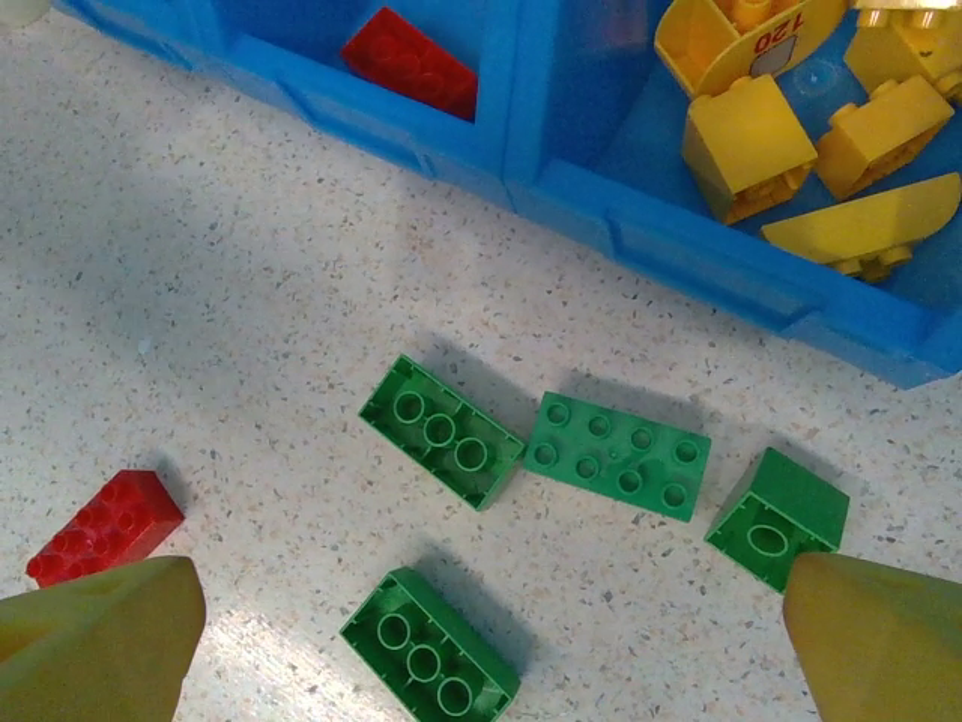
From the jaws, the green rectangular brick at column 418, row 646 is off to the left as seen in the photo.
In the frame, the green rectangular brick at column 418, row 646 relative to the green lego at column 789, row 512 is on the left.
Considering only the image's vertical axis, the way the blue tray at column 573, row 143 lies from the green rectangular brick at column 418, row 646 is up.
Relative to the blue tray at column 573, row 143, the gripper is on the left.
The vertical direction in the picture that takes the green lego at column 789, row 512 to the green rectangular brick at column 418, row 646 is down.
